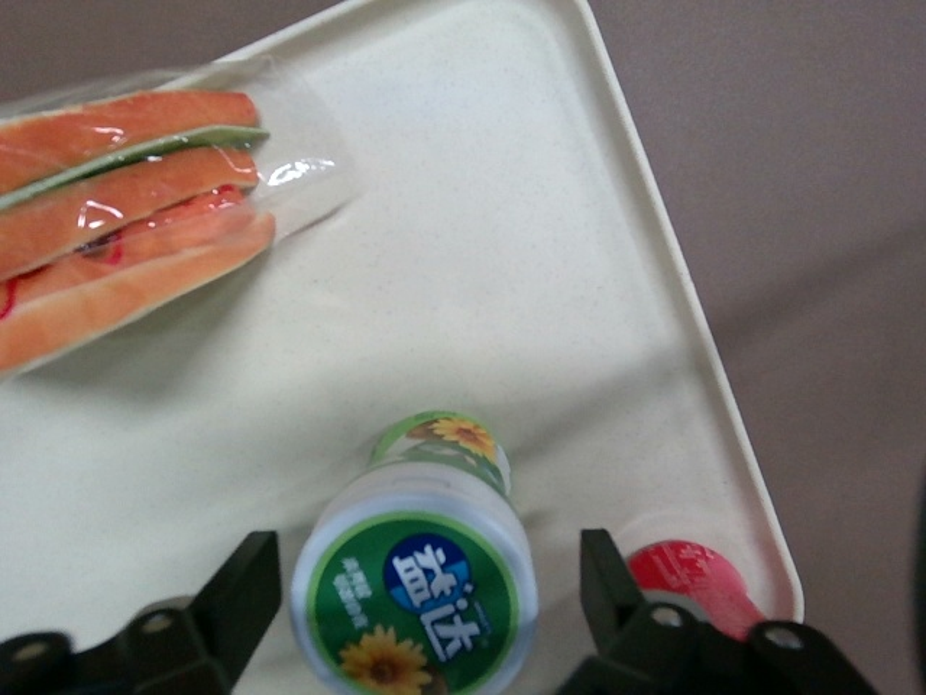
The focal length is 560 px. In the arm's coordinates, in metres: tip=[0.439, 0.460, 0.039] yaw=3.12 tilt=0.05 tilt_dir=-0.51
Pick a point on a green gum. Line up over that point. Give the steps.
Green gum: at (421, 581)
Spot straight below the gripper: (434, 539)
Error right in the picture ≈ 0.002 m
Error up in the picture ≈ 0.007 m (as if seen from straight overhead; perspective puts the point's pixel below the landing spot)
Picture right, in the arm's axes = (cos(yaw), sin(yaw)) = (cos(3.12), sin(3.12)) = (-1.000, 0.022)
Picture up, in the arm's axes = (-sin(yaw), cos(yaw)) = (-0.022, -1.000)
Move = error right × picture right + error up × picture up = 0.002 × (-1.000, 0.022) + 0.007 × (-0.022, -1.000) = (-0.002, -0.007) m
Target = tip + move = (0.439, 0.460) + (-0.002, -0.007) = (0.437, 0.453) m
Distance to move = √((-0.002)² + (-0.007)²) = 0.007 m
Lined up before moving (within 0.02 m)? 0.007 < 0.02, so yes
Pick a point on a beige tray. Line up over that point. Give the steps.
Beige tray: at (478, 261)
Spot straight below the gripper: (434, 539)
Error right in the picture ≈ 0.012 m
Error up in the picture ≈ 0.079 m
Picture right, in the arm's axes = (cos(yaw), sin(yaw)) = (cos(3.12), sin(3.12)) = (-1.000, 0.022)
Picture up, in the arm's axes = (-sin(yaw), cos(yaw)) = (-0.022, -1.000)
Move = error right × picture right + error up × picture up = 0.012 × (-1.000, 0.022) + 0.079 × (-0.022, -1.000) = (-0.014, -0.079) m
Target = tip + move = (0.439, 0.460) + (-0.014, -0.079) = (0.425, 0.381) m
Distance to move = √((-0.014)² + (-0.079)²) = 0.080 m
Lined up before moving (within 0.02 m)? 0.080 ≥ 0.02, so no
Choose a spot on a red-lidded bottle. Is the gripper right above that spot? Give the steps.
Red-lidded bottle: at (693, 581)
Spot straight below the gripper: (434, 539)
Error right in the picture ≈ 0.082 m
Error up in the picture ≈ -0.029 m
Picture right, in the arm's axes = (cos(yaw), sin(yaw)) = (cos(3.12), sin(3.12)) = (-1.000, 0.022)
Picture up, in the arm's axes = (-sin(yaw), cos(yaw)) = (-0.022, -1.000)
Move = error right × picture right + error up × picture up = 0.082 × (-1.000, 0.022) + (-0.029) × (-0.022, -1.000) = (-0.081, 0.031) m
Target = tip + move = (0.439, 0.460) + (-0.081, 0.031) = (0.358, 0.491) m
Distance to move = √((-0.081)² + 0.031²) = 0.087 m
Lined up (within 0.02 m)? 0.087 ≥ 0.02, so no
